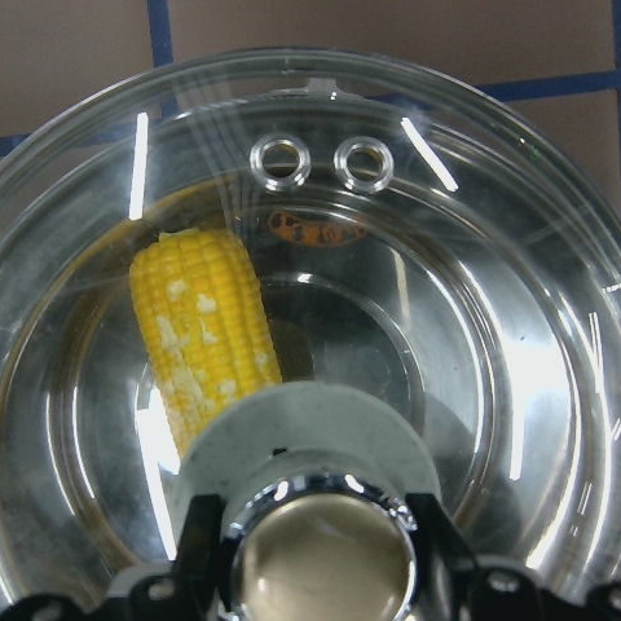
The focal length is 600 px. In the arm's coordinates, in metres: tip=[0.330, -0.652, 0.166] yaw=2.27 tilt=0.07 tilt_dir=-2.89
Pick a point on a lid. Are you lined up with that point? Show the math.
Lid: at (444, 271)
Going straight down, the gripper lands at: (313, 531)
Gap right in the picture ≈ 0.065 m
Gap up in the picture ≈ 0.072 m
Picture right, in the arm's axes = (cos(yaw), sin(yaw)) = (cos(2.27), sin(2.27)) = (-0.644, 0.765)
Picture up, in the arm's axes = (-sin(yaw), cos(yaw)) = (-0.765, -0.644)
Move = gap right · picture right + gap up · picture up = 0.065 · (-0.644, 0.765) + 0.072 · (-0.765, -0.644) = (-0.097, 0.003) m
New position = tip + move = (0.330, -0.652) + (-0.097, 0.003) = (0.233, -0.649) m
Distance to move = √((-0.097)² + 0.003²) = 0.097 m
Lined up (within 0.02 m)? 0.097 ≥ 0.02, so no
